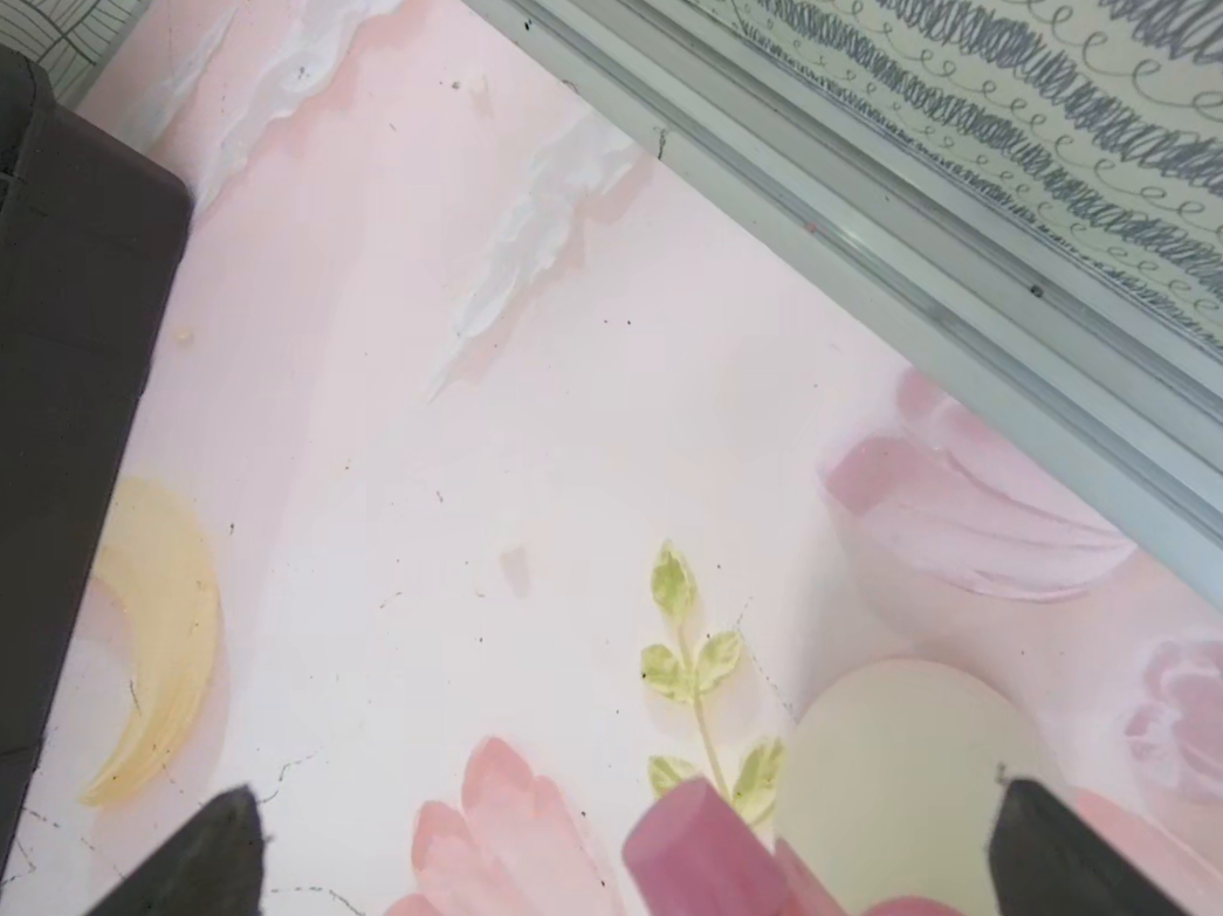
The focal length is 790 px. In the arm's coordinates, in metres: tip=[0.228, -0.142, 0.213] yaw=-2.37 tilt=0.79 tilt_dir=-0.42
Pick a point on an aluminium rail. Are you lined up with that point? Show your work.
Aluminium rail: pixel (843, 185)
Going straight down, the gripper lands at: (819, 684)
Offset right in the image: about 0.017 m
Offset up in the image: about 0.186 m
Image right, in the arm's axes = (cos(yaw), sin(yaw)) = (cos(-2.37), sin(-2.37)) = (-0.717, -0.697)
Image up, in the arm's axes = (-sin(yaw), cos(yaw)) = (0.697, -0.717)
Move = offset right * image right + offset up * image up = 0.017 * (-0.717, -0.697) + 0.186 * (0.697, -0.717) = (0.117, -0.145) m
New position = tip + move = (0.228, -0.142) + (0.117, -0.145) = (0.345, -0.287) m
Distance to move = sqrt(0.117^2 + (-0.145)^2) = 0.186 m
Lined up (within 0.02 m)? 0.186 >= 0.02, so no
